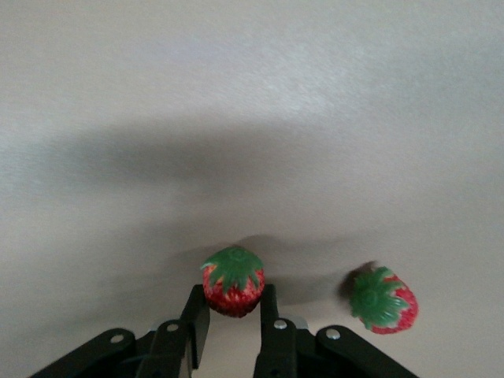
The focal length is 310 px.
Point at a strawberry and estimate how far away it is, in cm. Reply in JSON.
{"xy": [233, 275], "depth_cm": 13.3}
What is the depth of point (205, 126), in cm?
14.7
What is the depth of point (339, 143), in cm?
15.1
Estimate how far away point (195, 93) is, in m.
0.14
